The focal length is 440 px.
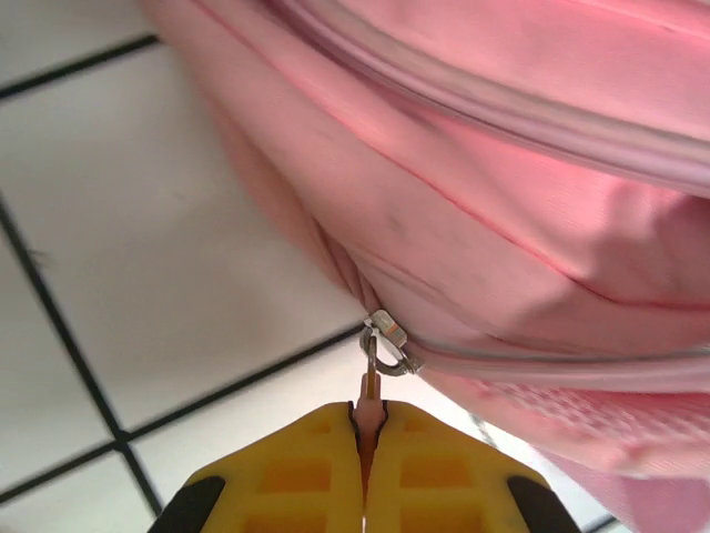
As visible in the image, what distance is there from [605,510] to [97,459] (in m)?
0.165

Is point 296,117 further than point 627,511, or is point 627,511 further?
point 627,511

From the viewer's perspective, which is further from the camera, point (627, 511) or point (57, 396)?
point (627, 511)

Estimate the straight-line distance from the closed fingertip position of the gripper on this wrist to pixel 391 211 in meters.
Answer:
0.050

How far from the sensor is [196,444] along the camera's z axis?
5.10 inches

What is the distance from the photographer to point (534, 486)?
0.200 ft

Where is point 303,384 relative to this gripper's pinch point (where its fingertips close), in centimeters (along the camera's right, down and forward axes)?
(-1.6, 0.1, 3.9)

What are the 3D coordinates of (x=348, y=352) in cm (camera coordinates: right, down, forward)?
(-0.1, 2.5, 13.5)

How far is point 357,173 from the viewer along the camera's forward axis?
0.106 m

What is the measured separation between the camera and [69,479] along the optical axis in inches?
4.91

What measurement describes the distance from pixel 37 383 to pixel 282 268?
76mm

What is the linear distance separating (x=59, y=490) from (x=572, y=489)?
0.529 feet

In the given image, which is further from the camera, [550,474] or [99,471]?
[550,474]

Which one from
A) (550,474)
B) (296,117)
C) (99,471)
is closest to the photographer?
(296,117)

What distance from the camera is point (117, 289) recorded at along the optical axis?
0.406 ft

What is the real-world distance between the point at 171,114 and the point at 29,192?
0.044 meters

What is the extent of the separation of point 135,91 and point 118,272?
51 mm

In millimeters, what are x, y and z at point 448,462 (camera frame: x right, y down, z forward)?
(15, 31, 70)

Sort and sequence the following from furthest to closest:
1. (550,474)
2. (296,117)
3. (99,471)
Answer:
(550,474)
(99,471)
(296,117)

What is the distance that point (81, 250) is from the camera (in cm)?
12.2

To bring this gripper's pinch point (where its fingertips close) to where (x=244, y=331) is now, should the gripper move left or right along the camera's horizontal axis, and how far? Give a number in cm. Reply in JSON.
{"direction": "left", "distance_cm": 3.3}

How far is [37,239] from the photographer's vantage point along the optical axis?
0.120 m

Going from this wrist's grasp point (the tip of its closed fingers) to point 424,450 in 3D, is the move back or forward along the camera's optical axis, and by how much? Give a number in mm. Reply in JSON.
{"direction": "back", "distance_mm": 22}

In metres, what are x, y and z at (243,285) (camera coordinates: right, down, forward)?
(-0.032, 0.005, 0.129)

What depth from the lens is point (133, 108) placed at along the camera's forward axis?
122mm

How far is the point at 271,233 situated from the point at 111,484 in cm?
8.7

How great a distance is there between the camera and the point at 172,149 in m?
0.124
